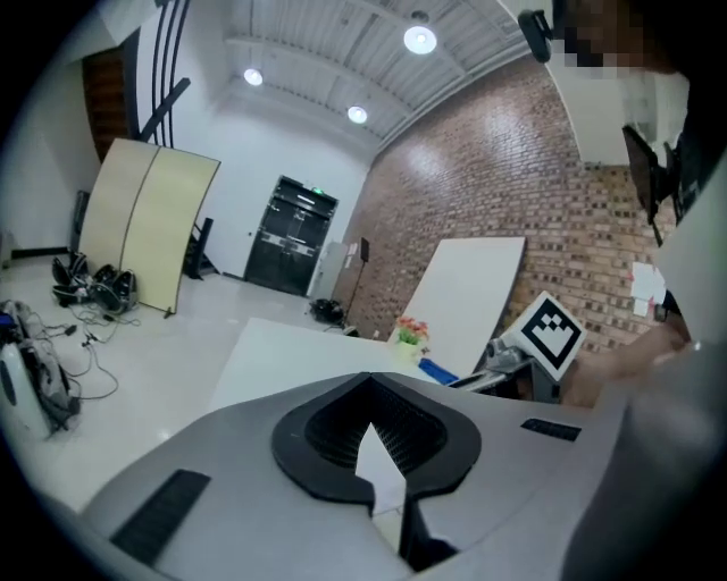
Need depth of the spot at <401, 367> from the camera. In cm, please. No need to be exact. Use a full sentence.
The camera sees the spot at <401, 367> at a depth of 65cm.
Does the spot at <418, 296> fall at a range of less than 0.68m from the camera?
No.
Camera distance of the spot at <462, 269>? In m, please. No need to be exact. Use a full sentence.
Seen from the camera, the spot at <462, 269> lies at a depth of 1.41m.
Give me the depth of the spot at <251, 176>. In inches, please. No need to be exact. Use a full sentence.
Seen from the camera, the spot at <251, 176> lies at a depth of 148in.
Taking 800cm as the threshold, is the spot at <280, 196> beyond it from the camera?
No.
